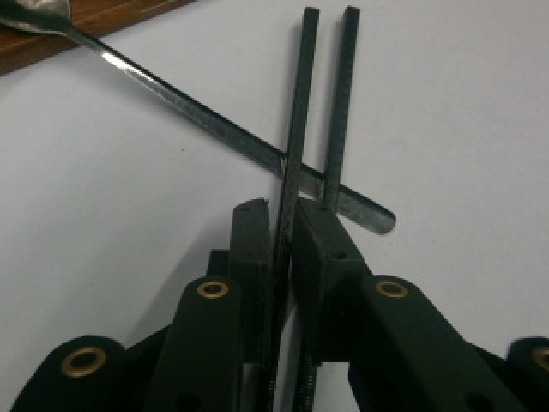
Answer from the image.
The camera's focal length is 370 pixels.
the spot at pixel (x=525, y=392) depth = 5.4 centimeters
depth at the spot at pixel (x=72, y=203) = 11.2 centimeters
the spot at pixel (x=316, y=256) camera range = 7.6 centimeters
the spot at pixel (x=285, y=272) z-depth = 9.6 centimeters
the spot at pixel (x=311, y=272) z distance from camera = 7.9 centimeters
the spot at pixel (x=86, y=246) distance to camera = 10.8 centimeters
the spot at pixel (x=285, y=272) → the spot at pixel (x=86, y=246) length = 6.1 centimeters
